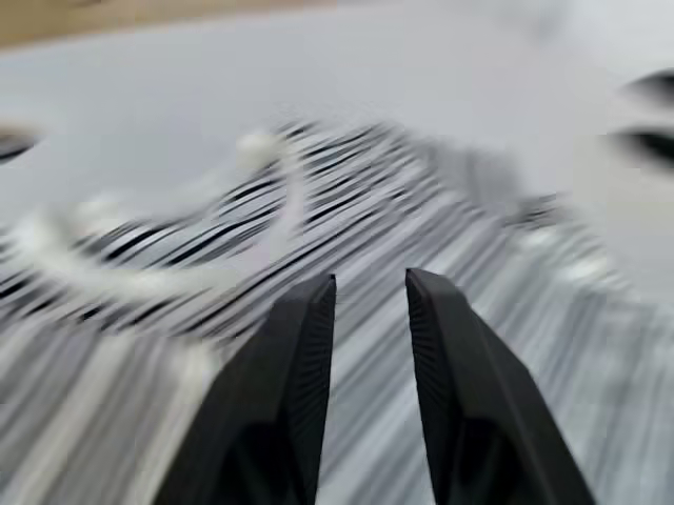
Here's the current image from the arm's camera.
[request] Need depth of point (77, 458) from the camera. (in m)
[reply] 0.129 m
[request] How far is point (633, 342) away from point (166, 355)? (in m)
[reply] 0.269 m
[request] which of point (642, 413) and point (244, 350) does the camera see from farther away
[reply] point (642, 413)
